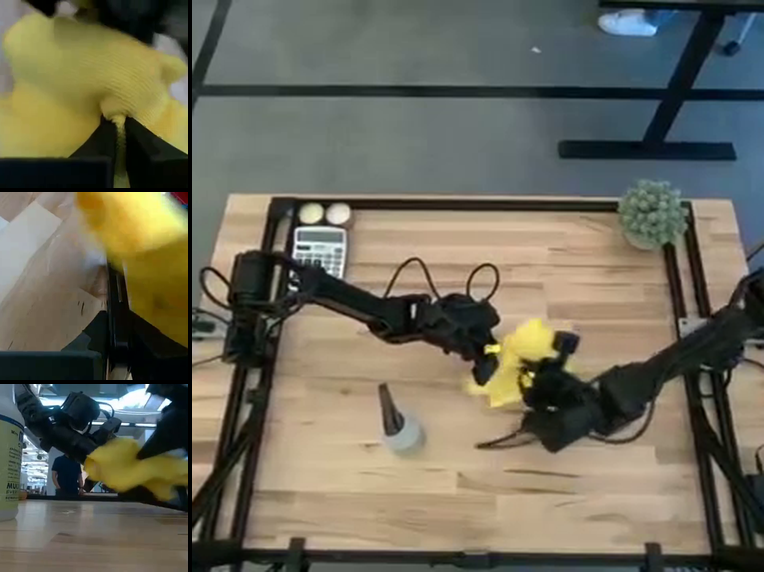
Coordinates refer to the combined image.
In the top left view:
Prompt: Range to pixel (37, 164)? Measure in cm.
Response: Roughly 3.5 centimeters.

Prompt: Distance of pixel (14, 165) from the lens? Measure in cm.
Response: Roughly 3.5 centimeters.

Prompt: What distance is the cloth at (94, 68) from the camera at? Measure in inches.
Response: Roughly 3.8 inches.

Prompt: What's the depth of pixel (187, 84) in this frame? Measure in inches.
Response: Roughly 15.1 inches.

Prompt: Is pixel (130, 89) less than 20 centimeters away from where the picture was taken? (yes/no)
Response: Yes.

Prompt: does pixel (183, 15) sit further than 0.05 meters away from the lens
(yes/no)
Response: Yes.

